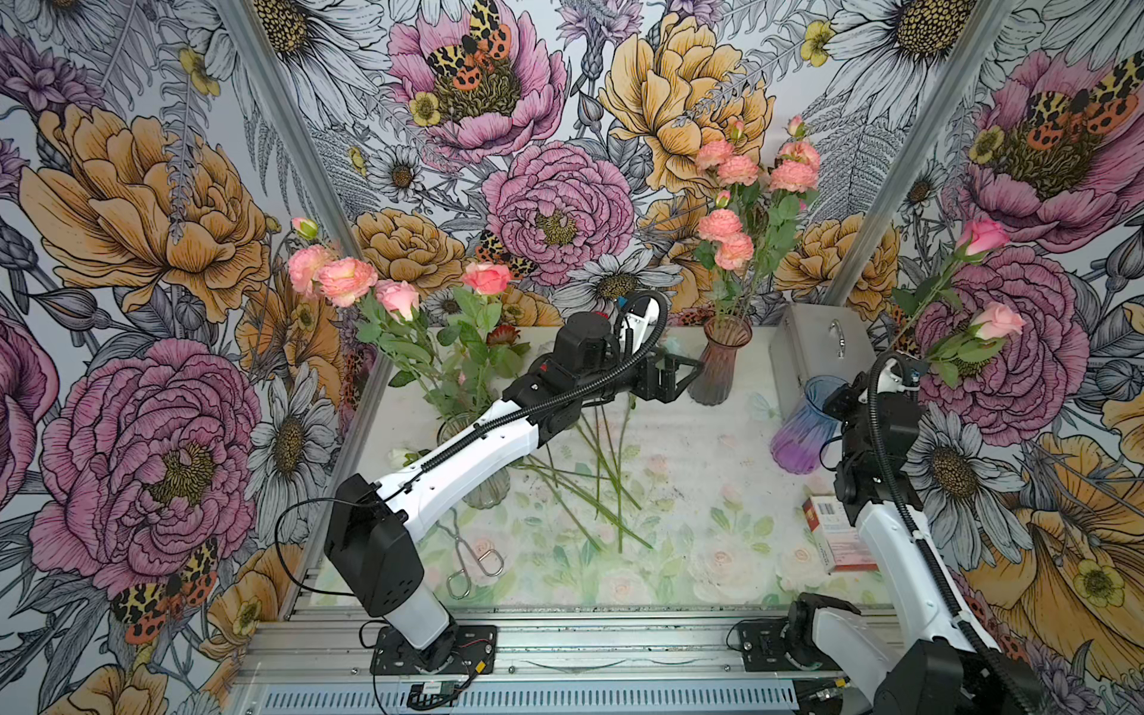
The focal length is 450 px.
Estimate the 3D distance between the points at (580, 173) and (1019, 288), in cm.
77.9
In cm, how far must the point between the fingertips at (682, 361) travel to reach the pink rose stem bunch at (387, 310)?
45.0
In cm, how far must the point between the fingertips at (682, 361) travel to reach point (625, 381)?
12.3
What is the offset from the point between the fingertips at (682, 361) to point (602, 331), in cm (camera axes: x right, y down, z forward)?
-13.1, -3.4, -14.7
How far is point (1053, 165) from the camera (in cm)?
64.8
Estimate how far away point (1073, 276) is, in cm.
62.4
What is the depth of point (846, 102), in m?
0.85
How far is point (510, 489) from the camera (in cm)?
93.2
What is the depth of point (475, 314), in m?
0.76
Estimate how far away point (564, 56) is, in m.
0.79
